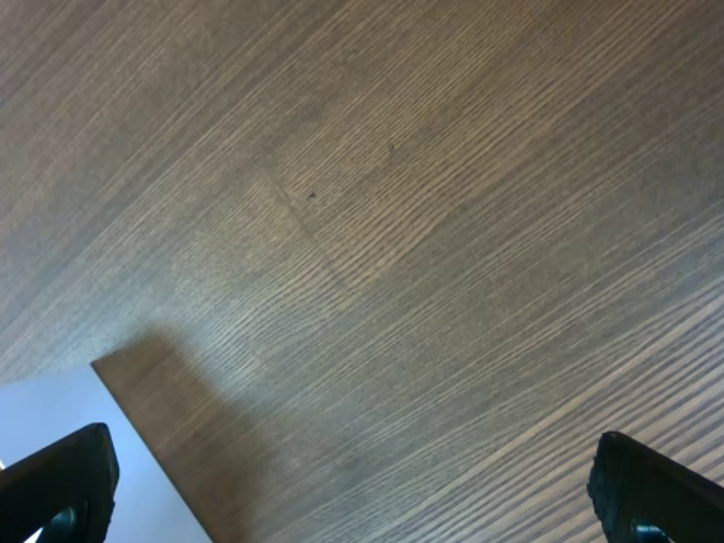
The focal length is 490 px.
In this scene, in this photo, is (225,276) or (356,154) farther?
(225,276)

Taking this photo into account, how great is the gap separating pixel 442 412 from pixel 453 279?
78 mm

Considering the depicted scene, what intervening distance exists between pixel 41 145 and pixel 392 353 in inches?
11.80

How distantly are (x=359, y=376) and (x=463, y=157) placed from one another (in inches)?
5.67

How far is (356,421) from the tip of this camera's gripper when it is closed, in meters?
0.213

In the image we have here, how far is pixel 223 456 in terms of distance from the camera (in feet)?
1.059

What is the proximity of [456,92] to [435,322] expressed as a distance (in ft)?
0.440

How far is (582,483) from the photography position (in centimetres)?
26.8

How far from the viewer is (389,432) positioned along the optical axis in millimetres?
295

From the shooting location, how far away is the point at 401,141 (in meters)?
0.292

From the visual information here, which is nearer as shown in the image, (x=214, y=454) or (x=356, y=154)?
(x=356, y=154)

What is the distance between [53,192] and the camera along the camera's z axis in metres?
0.356

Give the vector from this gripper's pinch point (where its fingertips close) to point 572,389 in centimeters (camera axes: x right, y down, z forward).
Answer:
(11.6, 3.1, 17.4)

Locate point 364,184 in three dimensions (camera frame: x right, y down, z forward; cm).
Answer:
(0.1, -5.3, 29.8)

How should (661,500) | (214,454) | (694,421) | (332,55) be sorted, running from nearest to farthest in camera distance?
1. (661,500)
2. (694,421)
3. (332,55)
4. (214,454)

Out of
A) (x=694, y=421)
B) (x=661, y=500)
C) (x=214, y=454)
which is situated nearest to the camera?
(x=661, y=500)

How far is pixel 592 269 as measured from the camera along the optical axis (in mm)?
266

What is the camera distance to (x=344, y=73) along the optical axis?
0.985ft

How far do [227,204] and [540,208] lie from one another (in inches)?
7.66

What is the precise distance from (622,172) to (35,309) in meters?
0.404

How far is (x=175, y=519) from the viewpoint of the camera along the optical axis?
319mm

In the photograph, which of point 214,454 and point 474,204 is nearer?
point 474,204

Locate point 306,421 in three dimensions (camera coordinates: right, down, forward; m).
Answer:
(-0.035, 0.094, 0.308)

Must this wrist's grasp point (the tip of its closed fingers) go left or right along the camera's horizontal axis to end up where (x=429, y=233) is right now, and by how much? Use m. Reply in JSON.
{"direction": "right", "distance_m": 0.040}

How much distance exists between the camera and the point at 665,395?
25.7cm

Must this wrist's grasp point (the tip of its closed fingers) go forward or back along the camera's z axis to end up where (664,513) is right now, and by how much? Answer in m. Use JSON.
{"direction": "back", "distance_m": 0.020}

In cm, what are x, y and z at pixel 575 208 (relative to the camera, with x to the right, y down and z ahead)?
(11.7, -3.4, 26.8)
